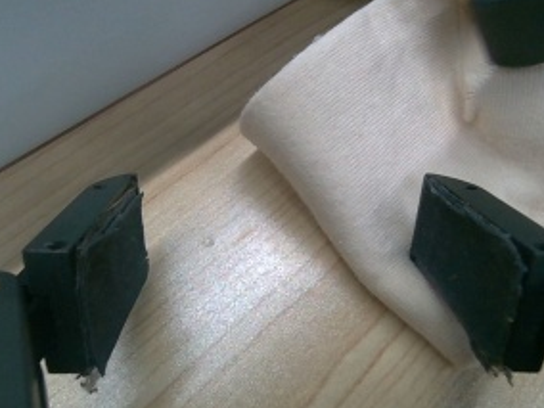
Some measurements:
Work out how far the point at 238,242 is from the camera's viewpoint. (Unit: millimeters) about 115 millimetres
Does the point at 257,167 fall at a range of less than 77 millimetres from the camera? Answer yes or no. no
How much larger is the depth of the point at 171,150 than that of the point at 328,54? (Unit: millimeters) about 29 millimetres
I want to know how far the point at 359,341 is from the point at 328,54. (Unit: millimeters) about 70 millimetres
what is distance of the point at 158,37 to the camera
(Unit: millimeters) about 126 millimetres
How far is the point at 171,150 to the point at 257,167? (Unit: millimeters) about 28 millimetres
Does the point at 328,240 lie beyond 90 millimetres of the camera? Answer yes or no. yes
